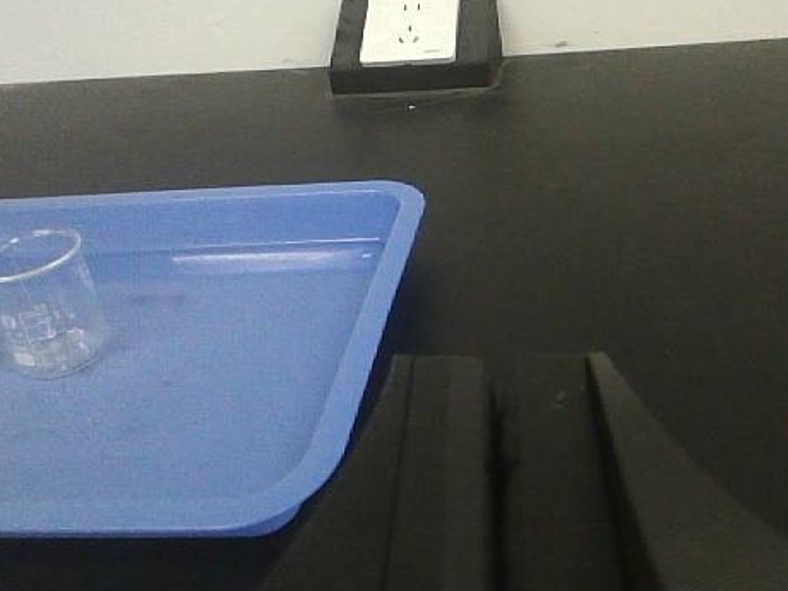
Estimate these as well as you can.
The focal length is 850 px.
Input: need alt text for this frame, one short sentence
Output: Dark gripper jaws beside a blue tray holding a clear beaker.
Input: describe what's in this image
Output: A clear glass beaker sits in a blue tray on a black tabletop, with a white power socket at the back and dark gripper jaws in the foreground.
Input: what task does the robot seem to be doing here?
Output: Probably handling labware on a table
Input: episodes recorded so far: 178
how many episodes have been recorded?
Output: 178 episodes
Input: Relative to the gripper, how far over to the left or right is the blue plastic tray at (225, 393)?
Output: left: 12.3 centimetres
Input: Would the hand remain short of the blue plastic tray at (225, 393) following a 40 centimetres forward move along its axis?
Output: nope
